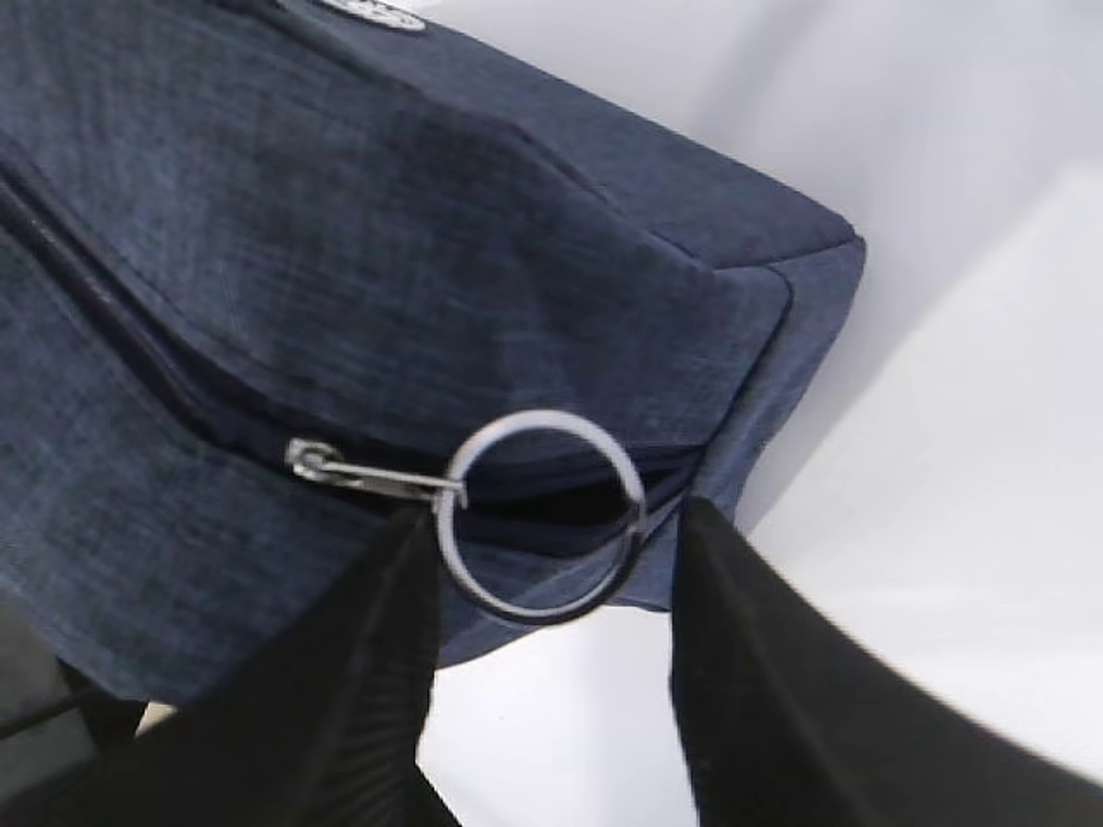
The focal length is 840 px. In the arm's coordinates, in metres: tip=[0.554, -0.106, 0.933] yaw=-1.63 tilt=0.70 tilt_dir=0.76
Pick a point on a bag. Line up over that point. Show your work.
Bag: pixel (323, 224)
Spot straight below the gripper: (816, 478)
Error right in the picture ≈ -0.021 m
Error up in the picture ≈ 0.046 m
Picture right, in the arm's axes = (cos(yaw), sin(yaw)) = (cos(-1.63), sin(-1.63)) = (-0.059, -0.998)
Picture up, in the arm's axes = (-sin(yaw), cos(yaw)) = (0.998, -0.059)
Move = error right * picture right + error up * picture up = -0.021 * (-0.059, -0.998) + 0.046 * (0.998, -0.059) = (0.047, 0.018) m
Goal = tip + move = (0.554, -0.106) + (0.047, 0.018) = (0.601, -0.088) m
Distance to move = sqrt(0.047^2 + 0.018^2) = 0.050 m
Lined up already (within 0.02 m)? 0.050 >= 0.02, so no
